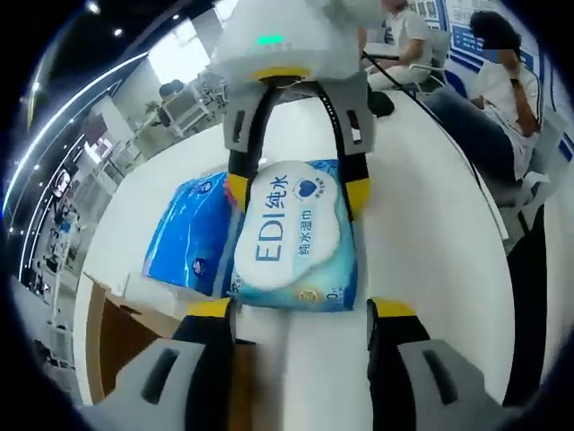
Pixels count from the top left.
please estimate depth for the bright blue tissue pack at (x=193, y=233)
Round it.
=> 6in.
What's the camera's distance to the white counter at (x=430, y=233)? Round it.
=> 6in.
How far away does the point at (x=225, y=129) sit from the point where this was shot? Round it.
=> 5in.
